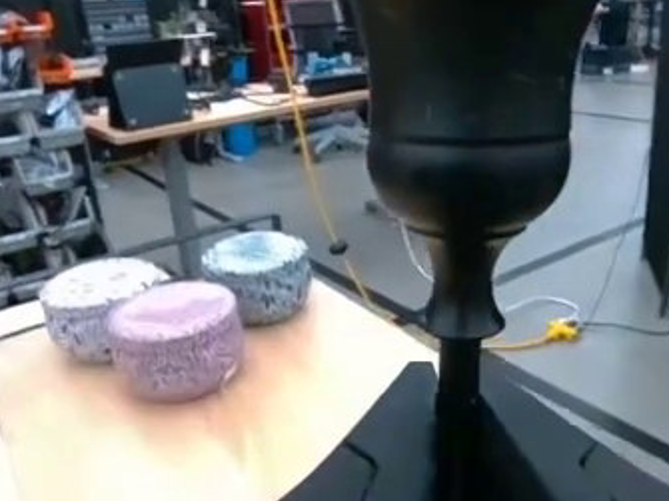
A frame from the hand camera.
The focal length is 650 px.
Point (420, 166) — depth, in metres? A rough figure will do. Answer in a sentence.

Along the camera's viewing axis, point (420, 166) is 0.08 metres out.

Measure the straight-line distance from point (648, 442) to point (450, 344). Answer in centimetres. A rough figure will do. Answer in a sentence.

The distance from point (648, 442) to point (450, 344) is 186 centimetres.

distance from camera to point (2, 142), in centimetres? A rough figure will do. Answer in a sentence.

Along the camera's viewing axis, point (2, 142) is 216 centimetres out.

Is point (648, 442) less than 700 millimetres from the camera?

No

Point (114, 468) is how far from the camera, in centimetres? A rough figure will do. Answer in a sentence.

Point (114, 468) has a depth from the camera of 27 centimetres.

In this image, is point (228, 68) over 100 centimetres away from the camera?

Yes

